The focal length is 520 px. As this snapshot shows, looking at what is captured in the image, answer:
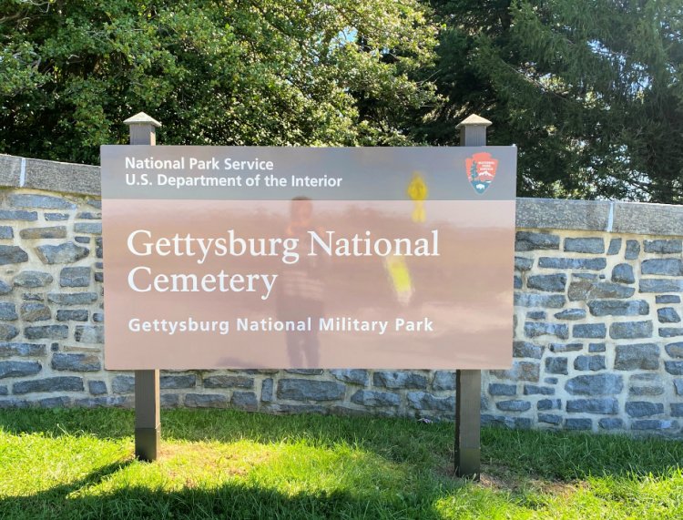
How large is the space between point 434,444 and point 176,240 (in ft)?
7.06

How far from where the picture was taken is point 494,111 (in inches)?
436

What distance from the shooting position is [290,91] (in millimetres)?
8039

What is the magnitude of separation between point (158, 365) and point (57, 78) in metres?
6.49

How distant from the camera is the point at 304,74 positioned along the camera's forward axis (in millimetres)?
8258

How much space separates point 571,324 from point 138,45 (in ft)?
18.6

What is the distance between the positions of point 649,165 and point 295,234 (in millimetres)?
8311

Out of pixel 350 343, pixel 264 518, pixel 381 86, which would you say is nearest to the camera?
pixel 264 518

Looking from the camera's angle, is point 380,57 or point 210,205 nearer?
point 210,205

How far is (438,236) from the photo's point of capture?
2.95 m

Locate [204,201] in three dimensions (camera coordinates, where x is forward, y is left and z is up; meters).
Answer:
(2.91, 0.77, 0.33)

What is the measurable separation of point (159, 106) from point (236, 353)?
588cm

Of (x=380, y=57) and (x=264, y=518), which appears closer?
(x=264, y=518)

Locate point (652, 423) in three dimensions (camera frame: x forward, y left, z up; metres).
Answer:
(3.98, -2.38, -1.25)

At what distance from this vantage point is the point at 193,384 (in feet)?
13.1

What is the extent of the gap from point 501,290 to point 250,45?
20.8ft

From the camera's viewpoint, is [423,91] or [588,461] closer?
[588,461]

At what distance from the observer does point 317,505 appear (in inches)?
105

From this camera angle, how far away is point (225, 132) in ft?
28.0

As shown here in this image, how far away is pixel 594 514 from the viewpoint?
2746 mm

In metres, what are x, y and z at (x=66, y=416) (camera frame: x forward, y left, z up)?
(3.70, 1.96, -1.11)

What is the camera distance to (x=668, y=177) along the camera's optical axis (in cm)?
894

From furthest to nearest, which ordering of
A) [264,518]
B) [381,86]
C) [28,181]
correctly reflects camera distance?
[381,86] > [28,181] > [264,518]
